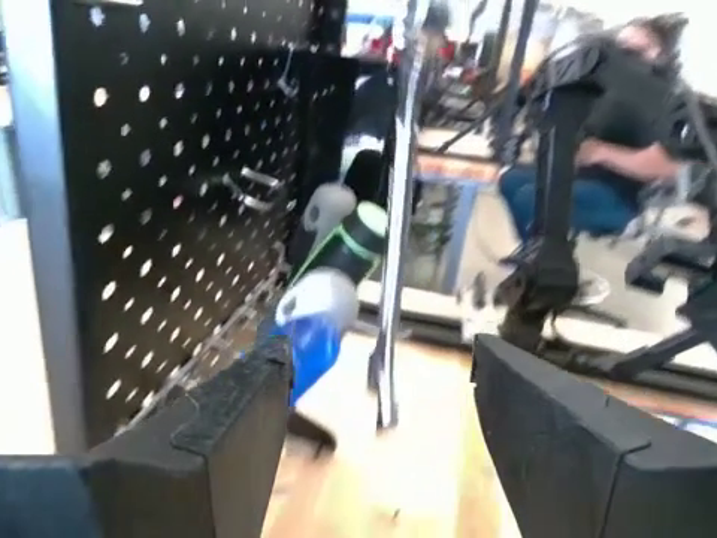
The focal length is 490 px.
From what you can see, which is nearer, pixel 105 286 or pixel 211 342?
pixel 105 286

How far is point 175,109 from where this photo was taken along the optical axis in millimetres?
206

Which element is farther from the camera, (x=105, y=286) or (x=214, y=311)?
(x=214, y=311)

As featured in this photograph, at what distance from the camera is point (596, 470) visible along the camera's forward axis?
0.06 m

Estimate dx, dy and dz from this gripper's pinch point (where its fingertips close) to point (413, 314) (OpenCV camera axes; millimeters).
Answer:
(81, 53, 675)

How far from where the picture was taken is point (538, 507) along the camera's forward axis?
0.08 m

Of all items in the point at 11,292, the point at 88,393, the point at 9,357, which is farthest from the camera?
the point at 11,292

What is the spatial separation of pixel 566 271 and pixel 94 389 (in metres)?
0.60

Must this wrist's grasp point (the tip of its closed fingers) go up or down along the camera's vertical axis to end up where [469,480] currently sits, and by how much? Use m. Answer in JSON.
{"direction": "down", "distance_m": 0.199}

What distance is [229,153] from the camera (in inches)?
10.66

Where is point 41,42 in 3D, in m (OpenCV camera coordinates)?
(-0.089, -0.063, 0.132)

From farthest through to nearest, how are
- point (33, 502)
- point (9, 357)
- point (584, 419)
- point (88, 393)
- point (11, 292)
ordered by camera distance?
point (11, 292) > point (9, 357) > point (88, 393) > point (584, 419) > point (33, 502)

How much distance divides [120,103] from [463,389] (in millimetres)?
569

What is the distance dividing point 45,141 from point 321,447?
1.455ft

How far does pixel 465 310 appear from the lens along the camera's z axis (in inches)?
31.57

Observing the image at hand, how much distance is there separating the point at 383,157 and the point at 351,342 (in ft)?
1.44

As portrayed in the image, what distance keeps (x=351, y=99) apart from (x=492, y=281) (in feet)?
2.01

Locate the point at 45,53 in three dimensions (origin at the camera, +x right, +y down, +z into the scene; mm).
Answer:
(-88, -61, 133)

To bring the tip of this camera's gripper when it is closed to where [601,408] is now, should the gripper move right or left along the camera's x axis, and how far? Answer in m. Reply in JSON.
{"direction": "right", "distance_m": 0.029}

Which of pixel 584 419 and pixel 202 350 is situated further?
pixel 202 350

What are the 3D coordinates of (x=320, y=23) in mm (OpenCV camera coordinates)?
(-29, -189, 372)

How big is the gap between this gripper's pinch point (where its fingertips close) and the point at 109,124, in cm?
13.1

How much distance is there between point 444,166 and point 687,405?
1.41 m

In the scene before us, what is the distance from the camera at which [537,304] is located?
2.177ft

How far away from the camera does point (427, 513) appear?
1.499 feet

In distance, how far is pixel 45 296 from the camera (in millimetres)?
156

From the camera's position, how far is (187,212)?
238mm
